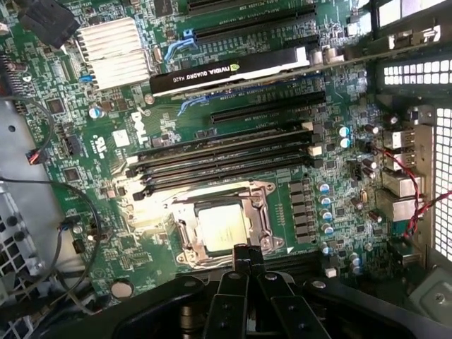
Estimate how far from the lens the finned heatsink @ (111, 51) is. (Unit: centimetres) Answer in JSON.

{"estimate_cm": 20.5}

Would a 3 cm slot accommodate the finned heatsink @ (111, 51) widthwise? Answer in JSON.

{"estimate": false}

